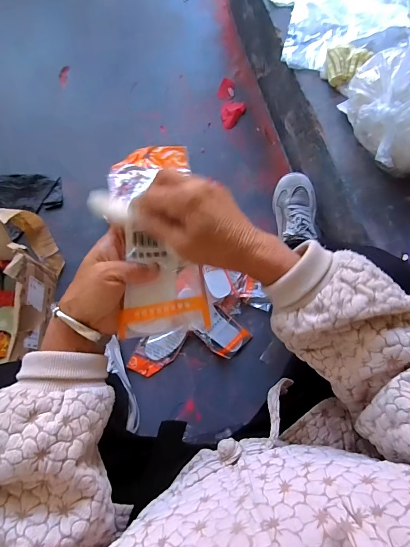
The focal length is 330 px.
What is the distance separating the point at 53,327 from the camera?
0.294 metres

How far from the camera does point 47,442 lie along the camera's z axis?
0.791 ft

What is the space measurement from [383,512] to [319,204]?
0.655m

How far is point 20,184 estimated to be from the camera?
80.0 cm

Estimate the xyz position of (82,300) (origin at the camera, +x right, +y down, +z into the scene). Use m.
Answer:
(-0.104, 0.023, 0.289)

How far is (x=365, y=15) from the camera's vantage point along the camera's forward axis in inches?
27.12

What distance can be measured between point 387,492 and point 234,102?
898 millimetres

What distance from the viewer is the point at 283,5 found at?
2.374 feet

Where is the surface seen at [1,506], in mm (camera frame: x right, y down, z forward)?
(-143, 164, 240)

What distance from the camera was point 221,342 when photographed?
73.3cm

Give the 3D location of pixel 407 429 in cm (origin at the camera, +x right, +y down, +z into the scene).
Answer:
(14.2, 10.9, 22.8)

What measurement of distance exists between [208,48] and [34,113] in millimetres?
484

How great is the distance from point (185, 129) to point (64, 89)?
0.329 metres

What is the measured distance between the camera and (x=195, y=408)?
2.300 ft

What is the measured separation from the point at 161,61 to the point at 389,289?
0.893 m

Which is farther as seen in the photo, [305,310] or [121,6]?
[121,6]

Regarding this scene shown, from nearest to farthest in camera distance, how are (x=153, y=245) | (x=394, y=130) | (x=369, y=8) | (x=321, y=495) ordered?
(x=321, y=495), (x=153, y=245), (x=394, y=130), (x=369, y=8)

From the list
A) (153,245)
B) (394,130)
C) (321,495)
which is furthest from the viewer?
(394,130)

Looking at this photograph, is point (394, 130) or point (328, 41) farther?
point (328, 41)

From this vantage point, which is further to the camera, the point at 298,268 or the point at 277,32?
the point at 277,32

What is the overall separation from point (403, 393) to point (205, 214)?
20.3cm

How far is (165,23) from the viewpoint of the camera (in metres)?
0.918

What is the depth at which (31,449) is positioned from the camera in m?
0.238
